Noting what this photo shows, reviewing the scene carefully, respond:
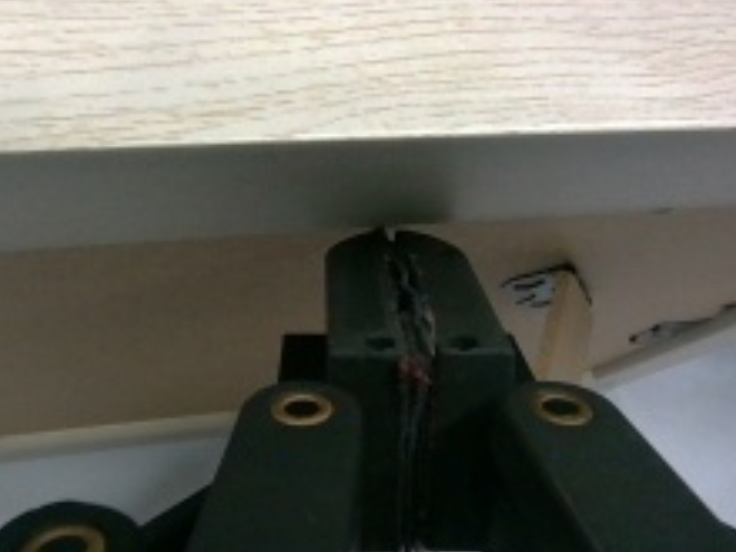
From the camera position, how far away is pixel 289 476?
6.1cm

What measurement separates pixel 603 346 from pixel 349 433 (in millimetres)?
202

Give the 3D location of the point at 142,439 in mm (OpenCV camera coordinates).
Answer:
(-76, 55, 240)

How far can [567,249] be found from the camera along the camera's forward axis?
0.166 metres

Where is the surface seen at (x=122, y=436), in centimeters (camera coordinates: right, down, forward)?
(-8.3, 5.4, 23.9)

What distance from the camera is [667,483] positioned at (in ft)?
0.205

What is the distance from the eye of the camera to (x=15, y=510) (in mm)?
217

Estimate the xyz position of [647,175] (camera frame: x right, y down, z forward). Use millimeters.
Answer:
(39, -14, 104)

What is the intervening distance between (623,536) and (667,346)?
0.702 feet

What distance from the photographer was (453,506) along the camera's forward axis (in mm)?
83

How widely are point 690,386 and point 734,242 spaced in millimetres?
136

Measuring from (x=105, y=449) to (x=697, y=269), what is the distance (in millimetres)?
187

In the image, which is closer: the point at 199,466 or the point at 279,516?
the point at 279,516

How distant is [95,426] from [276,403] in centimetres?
18.8

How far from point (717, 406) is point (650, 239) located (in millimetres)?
158

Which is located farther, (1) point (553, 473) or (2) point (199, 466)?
(2) point (199, 466)

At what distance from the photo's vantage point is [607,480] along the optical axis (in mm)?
63

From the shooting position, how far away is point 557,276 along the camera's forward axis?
176 mm

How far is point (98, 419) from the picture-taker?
23.1 centimetres

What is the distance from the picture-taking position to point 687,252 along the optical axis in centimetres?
18.3
